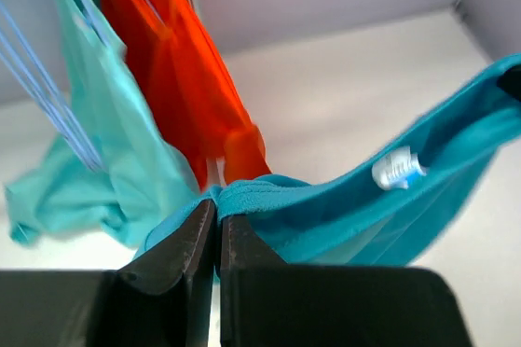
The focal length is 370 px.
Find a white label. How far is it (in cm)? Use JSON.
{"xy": [398, 170], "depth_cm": 20.4}
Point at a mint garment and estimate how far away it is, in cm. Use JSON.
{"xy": [162, 185], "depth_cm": 34.8}
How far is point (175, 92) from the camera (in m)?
0.434
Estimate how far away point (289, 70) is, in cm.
73.3
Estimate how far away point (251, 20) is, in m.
0.730
